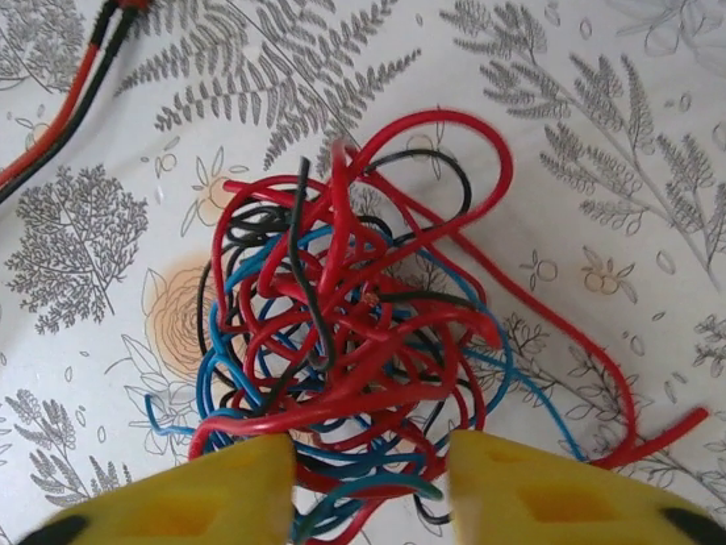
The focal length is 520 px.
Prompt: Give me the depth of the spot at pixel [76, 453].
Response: 7.0 inches

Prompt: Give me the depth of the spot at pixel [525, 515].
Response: 2.5 inches

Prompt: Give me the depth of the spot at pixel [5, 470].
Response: 7.3 inches

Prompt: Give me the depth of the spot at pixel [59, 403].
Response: 7.1 inches

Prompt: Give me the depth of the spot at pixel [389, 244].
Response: 6.0 inches

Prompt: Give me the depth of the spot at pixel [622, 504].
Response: 2.5 inches

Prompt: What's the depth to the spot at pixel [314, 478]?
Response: 4.1 inches

